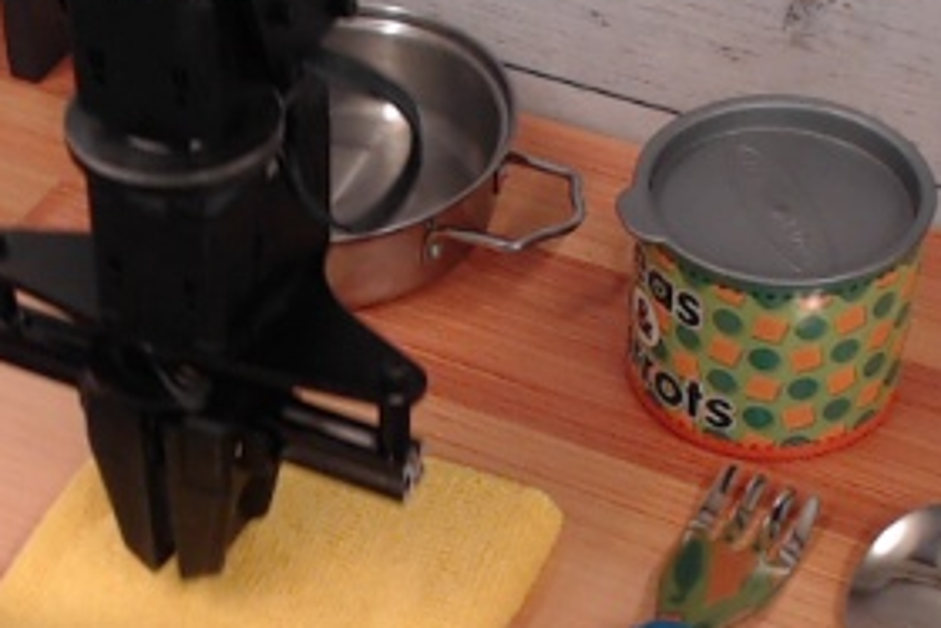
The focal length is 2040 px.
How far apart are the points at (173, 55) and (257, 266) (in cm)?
5.6
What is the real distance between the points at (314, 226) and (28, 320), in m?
0.065
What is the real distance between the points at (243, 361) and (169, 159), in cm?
4.7
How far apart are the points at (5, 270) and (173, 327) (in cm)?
4.3
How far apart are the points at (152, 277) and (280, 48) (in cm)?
5.5
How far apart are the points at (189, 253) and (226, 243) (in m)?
0.007
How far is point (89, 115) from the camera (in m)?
0.371
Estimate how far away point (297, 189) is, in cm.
40.4
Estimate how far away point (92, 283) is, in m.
0.411
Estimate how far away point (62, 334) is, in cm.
42.7
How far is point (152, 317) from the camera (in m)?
0.397
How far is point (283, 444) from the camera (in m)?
0.411
